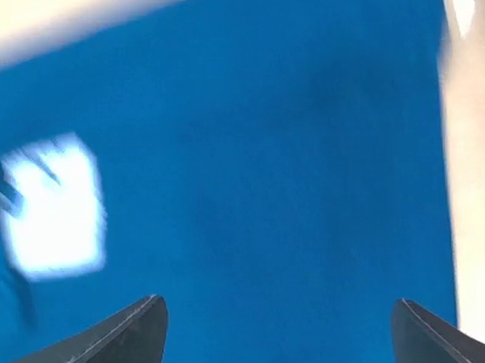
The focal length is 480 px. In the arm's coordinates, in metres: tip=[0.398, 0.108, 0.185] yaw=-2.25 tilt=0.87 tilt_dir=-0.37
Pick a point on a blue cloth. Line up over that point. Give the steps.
Blue cloth: pixel (260, 116)
Where the gripper would land: (369, 265)
Error right in the image ≈ -0.077 m
Error up in the image ≈ 0.101 m
Image right, in the arm's axes = (cos(yaw), sin(yaw)) = (cos(-2.25), sin(-2.25)) = (-0.628, -0.778)
Image up, in the arm's axes = (-sin(yaw), cos(yaw)) = (0.778, -0.628)
Move = error right × image right + error up × image up = -0.077 × (-0.628, -0.778) + 0.101 × (0.778, -0.628) = (0.127, -0.004) m
Goal = tip + move = (0.398, 0.108) + (0.127, -0.004) = (0.525, 0.104) m
Length of the move = √(0.127² + (-0.004)²) = 0.127 m
Lined up before the move (within 0.02 m)? 0.127 ≥ 0.02, so no
